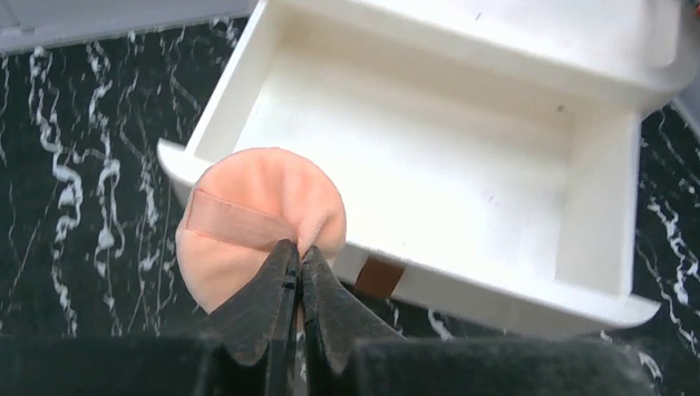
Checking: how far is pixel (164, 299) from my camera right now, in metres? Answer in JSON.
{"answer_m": 0.424}

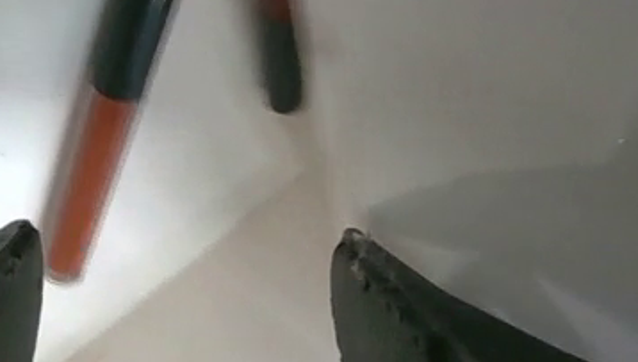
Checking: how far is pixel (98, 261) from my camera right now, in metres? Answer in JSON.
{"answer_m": 0.253}

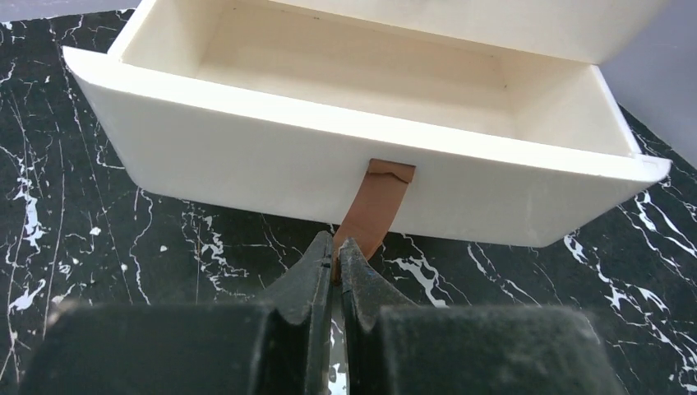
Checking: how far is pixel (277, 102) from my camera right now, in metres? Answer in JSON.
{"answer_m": 0.139}

